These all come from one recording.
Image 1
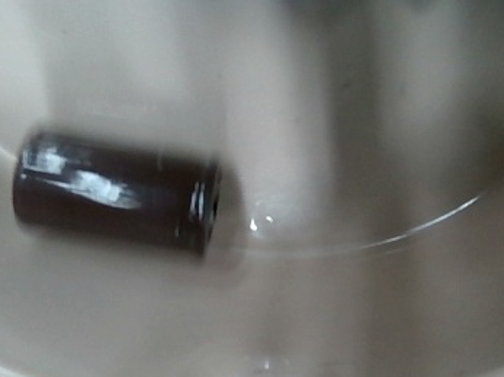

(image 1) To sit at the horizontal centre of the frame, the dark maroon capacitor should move right.
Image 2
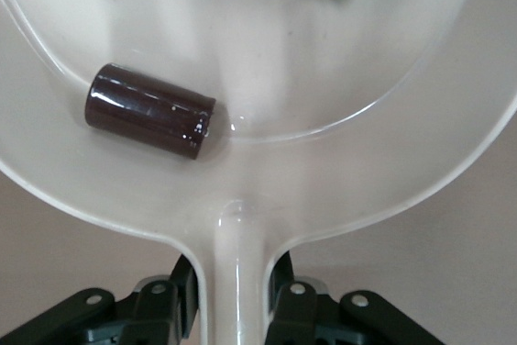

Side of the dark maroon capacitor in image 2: left.
